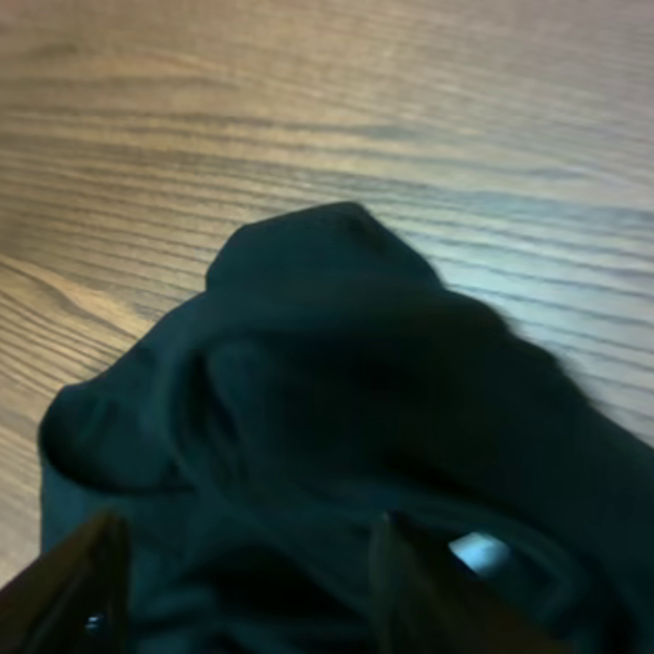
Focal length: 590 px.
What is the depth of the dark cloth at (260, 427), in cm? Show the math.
Physical span: about 25.8 cm
Edge pixels: (40, 427), (624, 429)
Span in the image = sqrt((624 - 40)^2 + (429 - 427)^2) = 584 px
Distance from the camera = focal length * physical span / span in the image = 590 * 25.8 / 584 = 26.1 cm
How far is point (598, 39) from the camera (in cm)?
25.3
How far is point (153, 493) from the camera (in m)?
0.270
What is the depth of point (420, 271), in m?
0.259
